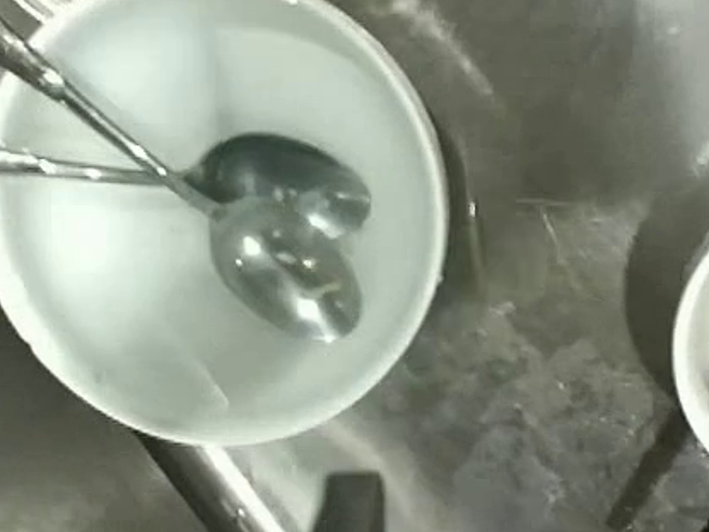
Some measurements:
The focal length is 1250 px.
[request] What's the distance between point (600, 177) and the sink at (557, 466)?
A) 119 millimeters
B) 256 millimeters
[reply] A
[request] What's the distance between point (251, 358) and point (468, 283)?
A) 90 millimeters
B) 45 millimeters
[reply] A
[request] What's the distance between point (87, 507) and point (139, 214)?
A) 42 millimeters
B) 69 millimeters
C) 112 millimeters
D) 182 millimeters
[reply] C
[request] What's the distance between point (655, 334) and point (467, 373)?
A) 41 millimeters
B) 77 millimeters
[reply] B
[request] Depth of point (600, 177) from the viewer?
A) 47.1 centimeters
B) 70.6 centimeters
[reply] A
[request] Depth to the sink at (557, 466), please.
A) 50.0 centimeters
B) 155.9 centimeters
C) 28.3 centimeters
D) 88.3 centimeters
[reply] A
